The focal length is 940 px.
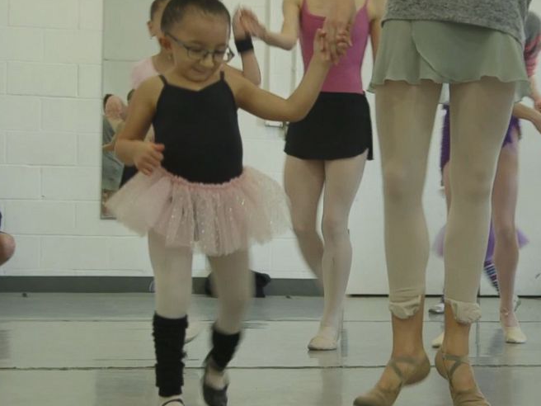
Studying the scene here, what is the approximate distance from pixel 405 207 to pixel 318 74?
15.5 inches

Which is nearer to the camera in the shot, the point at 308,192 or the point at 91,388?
the point at 91,388

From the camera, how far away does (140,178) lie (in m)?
2.23

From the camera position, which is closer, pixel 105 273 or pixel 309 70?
pixel 309 70

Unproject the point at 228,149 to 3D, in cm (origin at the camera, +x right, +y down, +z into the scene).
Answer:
(-10, -13, 223)

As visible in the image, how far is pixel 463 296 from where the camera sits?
229cm

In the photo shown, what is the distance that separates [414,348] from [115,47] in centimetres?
471

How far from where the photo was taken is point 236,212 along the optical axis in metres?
2.21

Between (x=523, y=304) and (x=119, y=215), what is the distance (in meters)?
4.46

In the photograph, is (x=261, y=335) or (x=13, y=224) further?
(x=13, y=224)

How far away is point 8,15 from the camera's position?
653 centimetres

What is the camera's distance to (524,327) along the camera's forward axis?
14.6ft

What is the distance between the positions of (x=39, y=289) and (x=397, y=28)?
4.74m

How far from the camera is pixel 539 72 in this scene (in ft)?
22.5

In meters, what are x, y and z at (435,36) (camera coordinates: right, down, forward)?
(0.40, -0.40, 2.24)

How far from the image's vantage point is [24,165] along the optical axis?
6542 mm

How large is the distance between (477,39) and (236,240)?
0.76 metres

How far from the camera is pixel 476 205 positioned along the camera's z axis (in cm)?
229

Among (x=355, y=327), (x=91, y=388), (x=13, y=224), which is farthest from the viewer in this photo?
(x=13, y=224)

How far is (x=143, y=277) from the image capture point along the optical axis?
6616 millimetres

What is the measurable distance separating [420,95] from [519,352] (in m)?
1.44

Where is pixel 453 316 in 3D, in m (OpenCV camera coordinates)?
(0.45, 0.28, 2.28)

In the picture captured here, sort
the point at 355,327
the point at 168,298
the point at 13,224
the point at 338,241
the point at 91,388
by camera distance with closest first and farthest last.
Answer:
the point at 168,298
the point at 91,388
the point at 338,241
the point at 355,327
the point at 13,224
